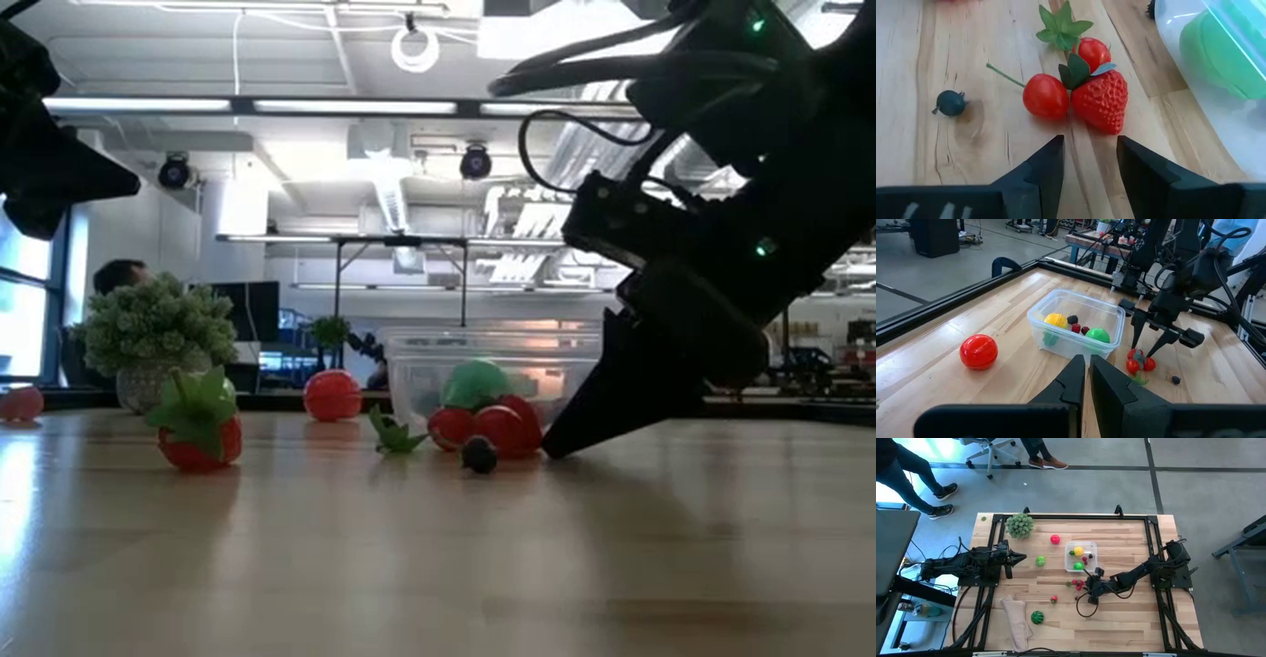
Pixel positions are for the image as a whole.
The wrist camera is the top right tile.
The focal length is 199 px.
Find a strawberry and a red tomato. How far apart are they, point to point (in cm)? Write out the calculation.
Strawberry: at (1102, 101), depth ≈ 10.2 cm
Red tomato: at (1045, 96), depth ≈ 10.2 cm
Difference across the image ≈ 3.0 cm
Depth difference = 10.2 − 10.2 = 0.0 cm
Distance = √(difference across the image² + depth difference²) = √(3.0² + 0.0²) = 3.0 cm
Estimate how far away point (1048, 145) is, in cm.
9.2
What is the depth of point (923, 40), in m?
0.139
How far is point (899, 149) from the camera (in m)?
0.107
